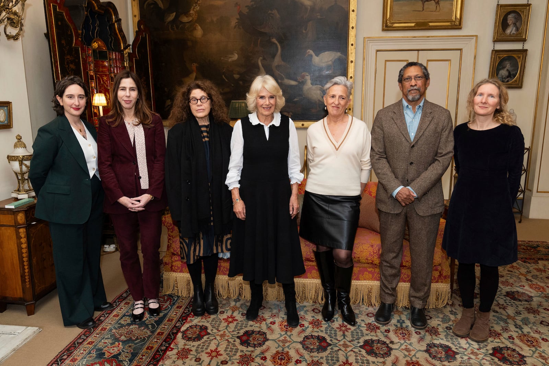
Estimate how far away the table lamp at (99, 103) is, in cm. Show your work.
Endpoints: (100, 93), (100, 116)
Actual span ≈ 27.1 cm
Span in pixels = 116 − 93 = 23 px
Focal length ≈ 360 px
Depth = focal length × actual span / span in pixels = 360 × 27.1 / 23 = 424.2 cm
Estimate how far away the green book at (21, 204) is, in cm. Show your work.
Endpoints: (6, 208), (33, 198)
Actual span ≈ 23.1 cm
Span in pixels = √((33 − 6)² + (208 − 198)²) = 29 px
Depth = focal length × actual span / span in pixels = 360 × 23.1 / 29 = 286.8 cm
